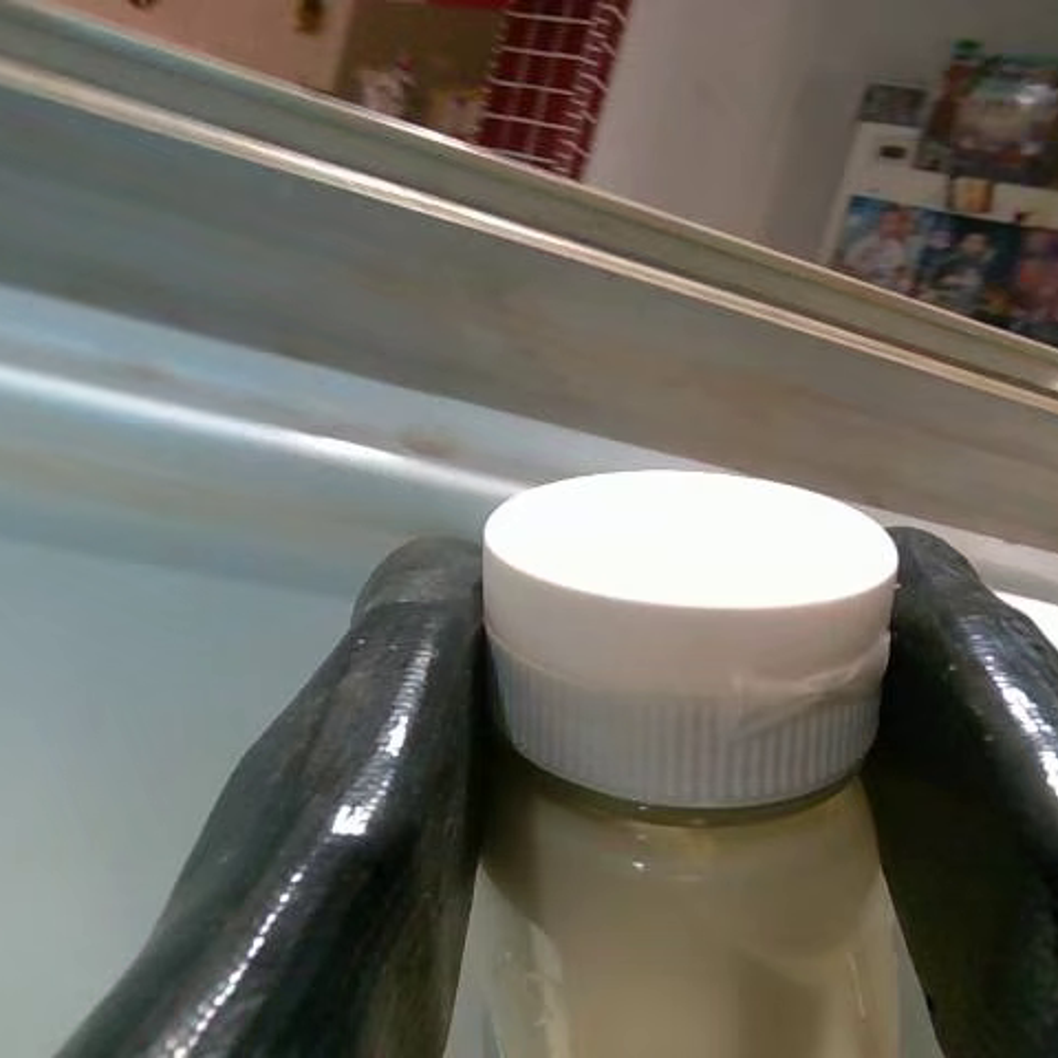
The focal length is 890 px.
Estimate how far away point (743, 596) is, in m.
0.066
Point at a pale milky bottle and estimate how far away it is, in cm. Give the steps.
Location: (682, 898)
Edge pixels: (503, 764), (858, 764)
Span in pixels = 858 − 503 = 355 px
True span ≈ 3.0 cm
Depth = focal length × true span / span in pixels = 890 × 3.0 / 355 = 7.5 cm
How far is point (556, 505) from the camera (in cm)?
8.4
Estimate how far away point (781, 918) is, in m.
0.074
